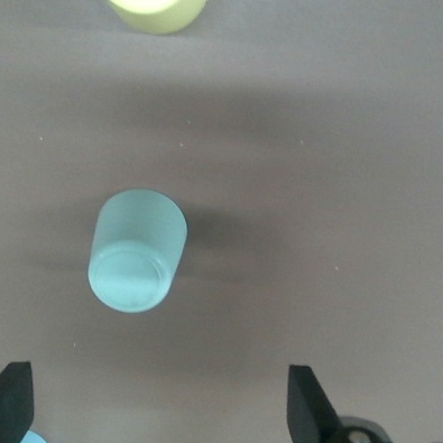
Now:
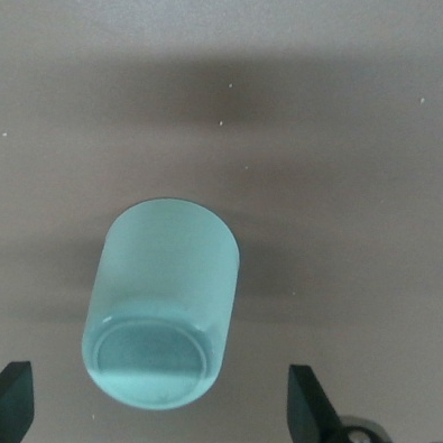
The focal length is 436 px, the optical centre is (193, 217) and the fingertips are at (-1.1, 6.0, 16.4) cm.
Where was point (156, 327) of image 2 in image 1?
[135, 258]
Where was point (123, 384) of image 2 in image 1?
[110, 291]
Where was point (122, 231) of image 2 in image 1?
[114, 206]
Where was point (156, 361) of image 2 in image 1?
[132, 278]
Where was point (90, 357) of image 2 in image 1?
[91, 274]
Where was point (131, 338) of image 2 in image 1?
[119, 263]
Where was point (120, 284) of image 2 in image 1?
[114, 234]
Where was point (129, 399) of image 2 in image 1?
[112, 303]
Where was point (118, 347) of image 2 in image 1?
[110, 268]
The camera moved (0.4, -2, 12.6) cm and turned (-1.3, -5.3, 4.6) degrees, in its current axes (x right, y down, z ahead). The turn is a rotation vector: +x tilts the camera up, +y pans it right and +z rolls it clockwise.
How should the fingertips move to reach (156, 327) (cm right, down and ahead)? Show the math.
In image 1: (135, 258)
Lens distortion: small
Without the rotation = (135, 258) rotated by (1.3, 5.3, -4.6) degrees = (179, 251)
Shift in y = 251 - 327 = -76 px
Pixels from centre = 251 - 217 = 34 px
Depth = (focal length * move down - pixels from centre * move ahead) / shift = (436 * (-2) - 34 * 12.6) / (-76) = (-872 - 428.4) / (-76) = -1300.4 / (-76) = 17.1 cm
Right of the camera = (x - centre x) * depth / focal length = (156 - 193) * 17.1 / 436 = -1.5 cm
Down from the camera = (y - centre y) * depth / focal length = (327 - 217) * 17.1 / 436 = 4.3 cm
From the fingertips = (right, down, depth) - fingertips = (-1.5, 4.3, 17.1) - (-1.1, 6.0, 16.4) = (-0.4, -1.7, 0.7) cm
Between the fingers? maybe
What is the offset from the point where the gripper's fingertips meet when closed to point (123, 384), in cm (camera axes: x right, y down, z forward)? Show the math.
In image 1: (110, 291)
Lens distortion: small
Without the rotation = (110, 291) rotated by (1.3, 5.3, -4.6) degrees = (157, 285)
Shift in y = 285 - 384 = -99 px
Pixels from centre = 285 - 217 = 68 px
Depth = (focal length * move down - pixels from centre * move ahead) / shift = (436 * (-2) - 68 * 12.6) / (-99) = (-872 - 856.8) / (-99) = -1728.8 / (-99) = 17.5 cm
Right of the camera = (x - centre x) * depth / focal length = (123 - 193) * 17.5 / 436 = -2.8 cm
Down from the camera = (y - centre y) * depth / focal length = (384 - 217) * 17.5 / 436 = 6.7 cm
From the fingertips = (right, down, depth) - fingertips = (-2.8, 6.7, 17.5) - (-1.1, 6.0, 16.4) = (-1.7, 0.7, 1.1) cm
Between the fingers? maybe
